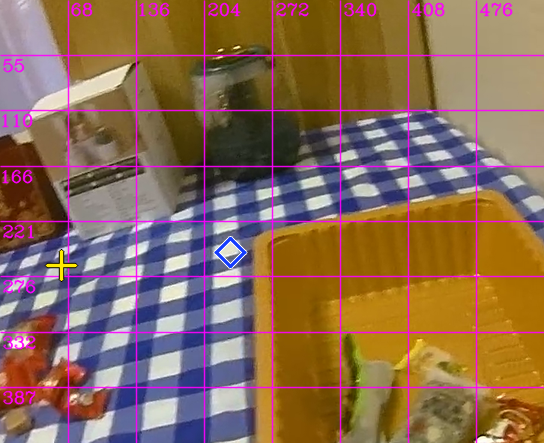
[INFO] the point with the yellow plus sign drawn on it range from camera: 671mm
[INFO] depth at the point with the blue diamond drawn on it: 589mm
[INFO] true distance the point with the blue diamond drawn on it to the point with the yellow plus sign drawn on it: 235mm
